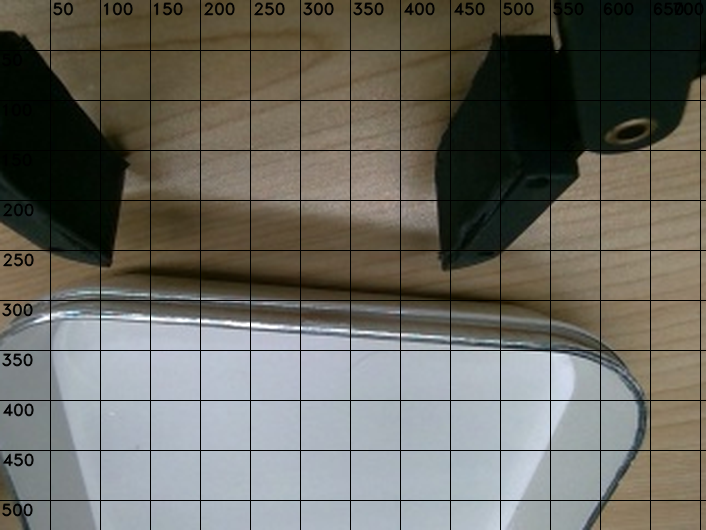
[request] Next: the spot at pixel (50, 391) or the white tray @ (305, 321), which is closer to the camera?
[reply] white tray @ (305, 321)
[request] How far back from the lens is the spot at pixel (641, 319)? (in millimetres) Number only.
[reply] 129
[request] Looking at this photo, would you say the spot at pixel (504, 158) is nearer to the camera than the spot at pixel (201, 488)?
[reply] yes
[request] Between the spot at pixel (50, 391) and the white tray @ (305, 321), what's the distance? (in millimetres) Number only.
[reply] 79
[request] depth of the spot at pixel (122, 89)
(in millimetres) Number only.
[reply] 96
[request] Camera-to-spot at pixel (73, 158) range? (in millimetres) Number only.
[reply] 74
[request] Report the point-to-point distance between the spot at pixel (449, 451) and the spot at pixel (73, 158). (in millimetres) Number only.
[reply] 124
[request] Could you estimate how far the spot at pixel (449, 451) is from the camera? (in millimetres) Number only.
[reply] 143
